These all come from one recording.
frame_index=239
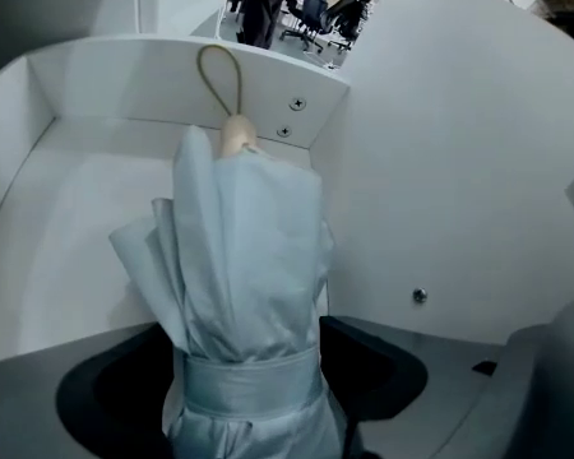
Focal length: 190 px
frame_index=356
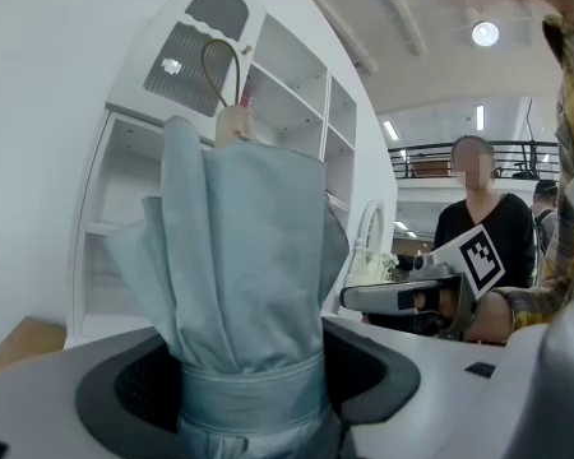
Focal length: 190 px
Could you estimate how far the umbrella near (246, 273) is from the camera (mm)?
75 mm
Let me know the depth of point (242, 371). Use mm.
71 mm
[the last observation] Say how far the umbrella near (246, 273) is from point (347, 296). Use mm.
165 mm
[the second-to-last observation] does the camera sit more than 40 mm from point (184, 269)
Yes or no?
yes
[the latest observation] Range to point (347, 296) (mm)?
206 mm
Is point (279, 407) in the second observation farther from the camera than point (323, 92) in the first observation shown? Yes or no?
no
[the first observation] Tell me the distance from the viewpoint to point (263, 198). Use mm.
80 mm
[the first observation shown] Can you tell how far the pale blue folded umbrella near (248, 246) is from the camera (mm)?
74 mm
